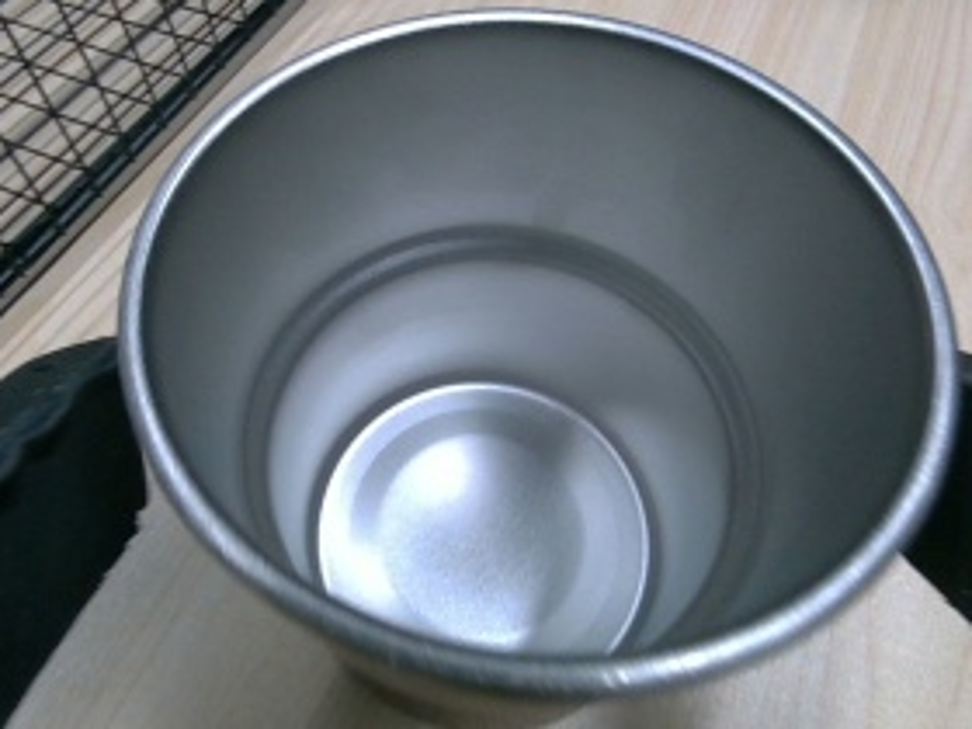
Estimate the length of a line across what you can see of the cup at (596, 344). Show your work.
Actual size ≈ 7.0 cm
Endpoints: (132, 418), (941, 290)
Size in the image = √((941 - 132)² + (418 - 290)²) = 819 px
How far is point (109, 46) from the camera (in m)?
0.225
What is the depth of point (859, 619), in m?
0.133
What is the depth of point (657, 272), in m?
0.111
